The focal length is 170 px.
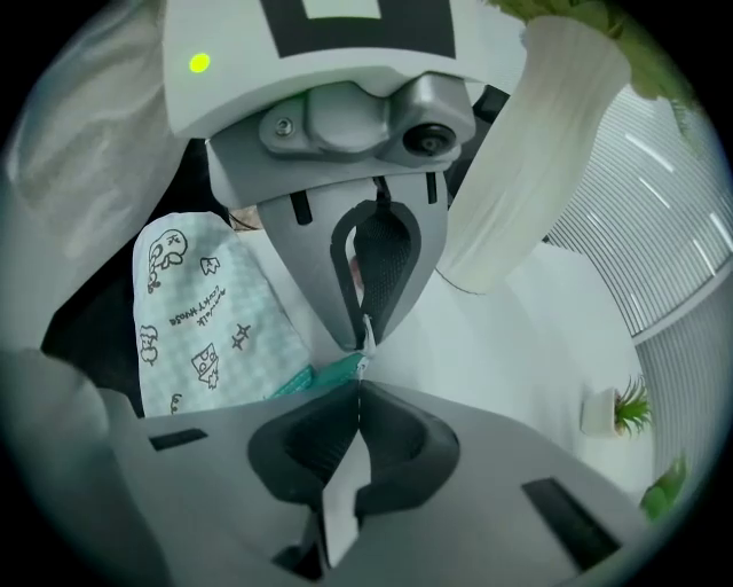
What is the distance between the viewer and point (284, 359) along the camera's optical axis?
0.096m

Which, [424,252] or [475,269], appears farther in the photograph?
[475,269]

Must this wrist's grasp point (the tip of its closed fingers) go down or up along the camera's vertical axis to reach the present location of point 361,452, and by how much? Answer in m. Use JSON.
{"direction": "down", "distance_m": 0.050}

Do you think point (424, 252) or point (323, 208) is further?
point (424, 252)

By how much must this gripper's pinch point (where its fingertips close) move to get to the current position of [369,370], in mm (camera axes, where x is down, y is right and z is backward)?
(5, 11, -11)

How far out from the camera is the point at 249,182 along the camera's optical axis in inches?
2.29

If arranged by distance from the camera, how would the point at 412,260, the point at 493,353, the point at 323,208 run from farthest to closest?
the point at 493,353
the point at 412,260
the point at 323,208

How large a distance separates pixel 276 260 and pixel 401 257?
4.98 inches

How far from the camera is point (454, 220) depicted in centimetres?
13.9

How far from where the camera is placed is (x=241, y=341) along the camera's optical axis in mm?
89

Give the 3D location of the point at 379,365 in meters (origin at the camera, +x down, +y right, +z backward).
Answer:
(0.055, 0.012, -0.121)

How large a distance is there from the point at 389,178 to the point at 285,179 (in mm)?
53

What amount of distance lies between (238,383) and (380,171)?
0.139 m

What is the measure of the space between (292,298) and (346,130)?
0.127 meters

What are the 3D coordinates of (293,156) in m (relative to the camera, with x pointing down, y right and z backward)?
(-0.055, -0.028, -0.058)

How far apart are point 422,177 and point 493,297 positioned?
0.505 ft

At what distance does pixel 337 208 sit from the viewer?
0.268 ft

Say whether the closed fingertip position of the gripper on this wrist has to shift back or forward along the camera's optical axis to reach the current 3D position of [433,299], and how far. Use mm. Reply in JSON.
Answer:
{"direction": "forward", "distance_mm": 51}

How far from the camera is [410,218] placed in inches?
3.80

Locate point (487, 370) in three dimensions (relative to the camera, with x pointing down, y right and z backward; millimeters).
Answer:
(69, 105, -122)

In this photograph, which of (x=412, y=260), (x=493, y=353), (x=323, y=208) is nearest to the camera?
(x=323, y=208)

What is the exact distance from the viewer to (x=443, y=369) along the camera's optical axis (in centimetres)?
12.2

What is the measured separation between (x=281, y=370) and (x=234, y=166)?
10.7 cm

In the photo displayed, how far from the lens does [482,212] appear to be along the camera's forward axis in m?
0.112

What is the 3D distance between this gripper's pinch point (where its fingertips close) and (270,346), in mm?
55

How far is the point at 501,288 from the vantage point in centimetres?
17.6

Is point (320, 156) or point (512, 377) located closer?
point (320, 156)
